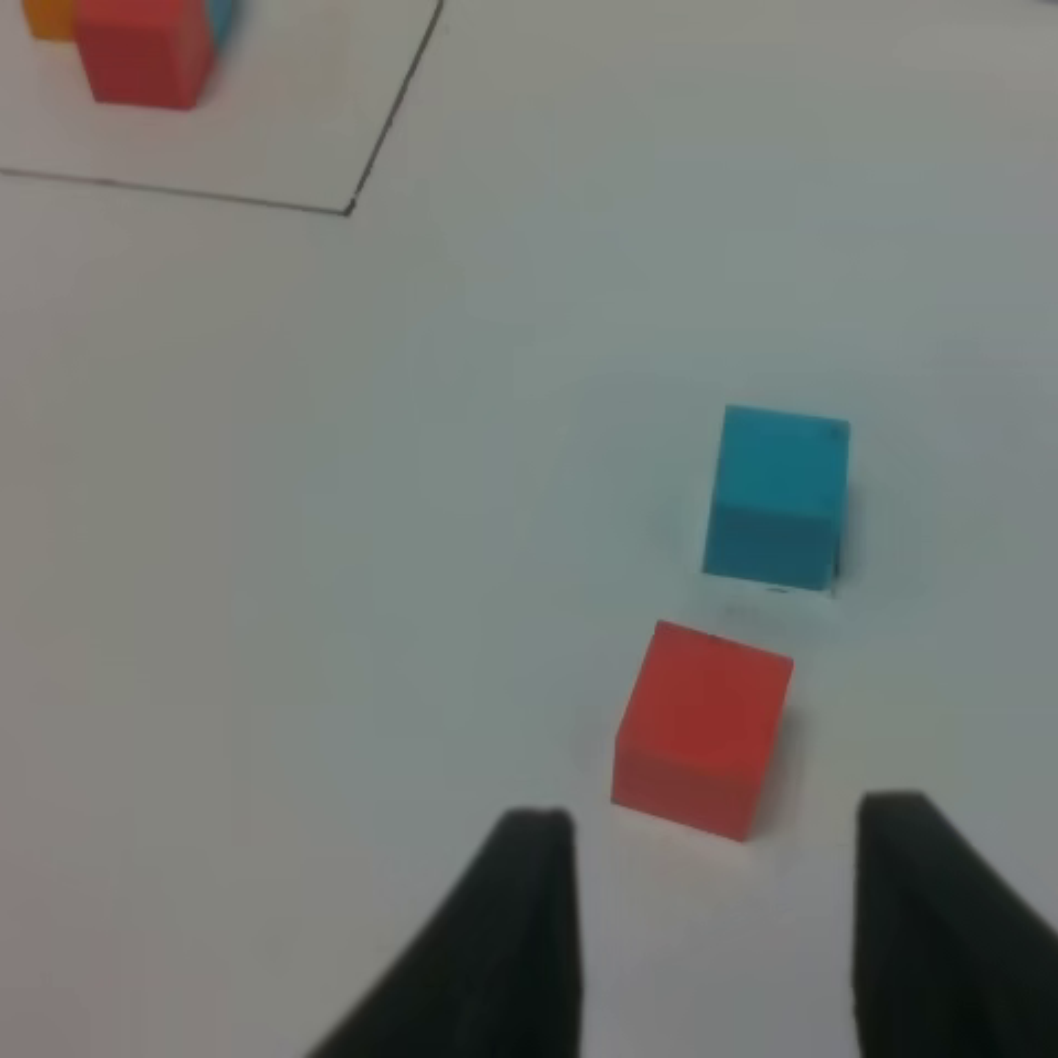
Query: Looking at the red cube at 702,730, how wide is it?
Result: 4.2 cm
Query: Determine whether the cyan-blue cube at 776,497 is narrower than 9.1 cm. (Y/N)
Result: Y
